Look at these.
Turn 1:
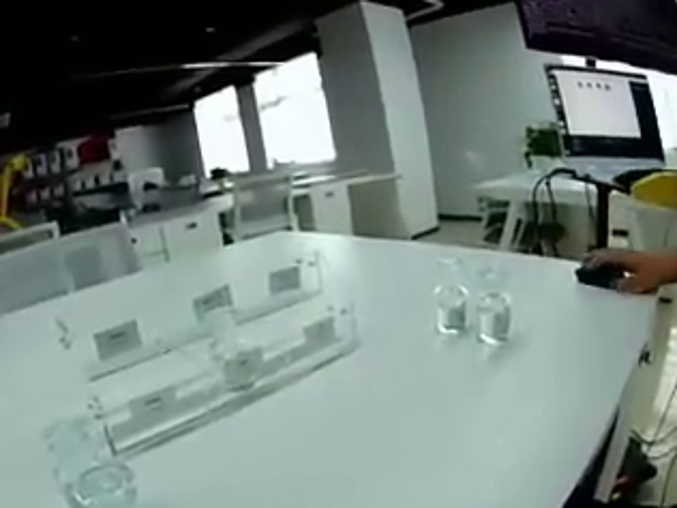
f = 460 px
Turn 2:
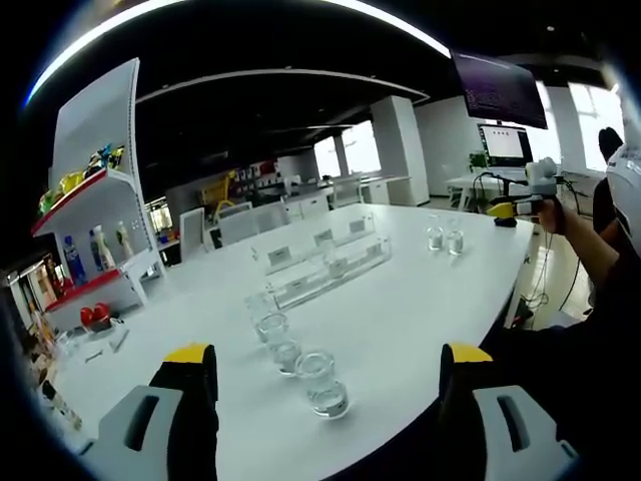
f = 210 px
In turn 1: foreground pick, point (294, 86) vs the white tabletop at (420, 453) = white tabletop at (420, 453)
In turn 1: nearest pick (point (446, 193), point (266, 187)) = point (266, 187)
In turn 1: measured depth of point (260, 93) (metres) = 5.67
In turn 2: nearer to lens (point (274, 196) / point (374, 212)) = point (374, 212)
